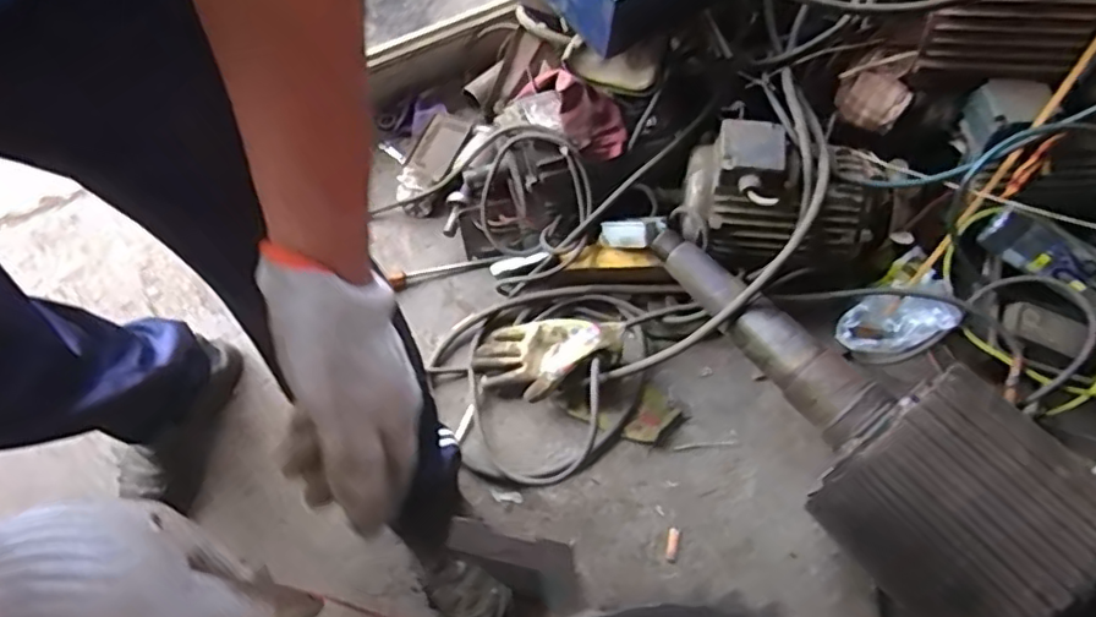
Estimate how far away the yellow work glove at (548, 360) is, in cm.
96.5
